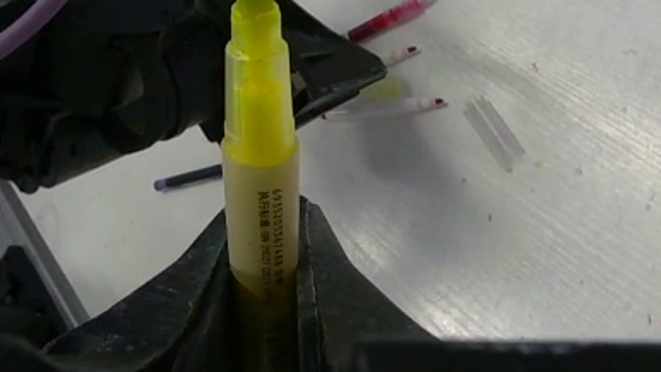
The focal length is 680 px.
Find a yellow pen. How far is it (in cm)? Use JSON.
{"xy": [261, 138], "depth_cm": 8.8}
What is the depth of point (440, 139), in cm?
40.2
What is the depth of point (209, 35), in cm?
33.6
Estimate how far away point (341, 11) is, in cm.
47.2
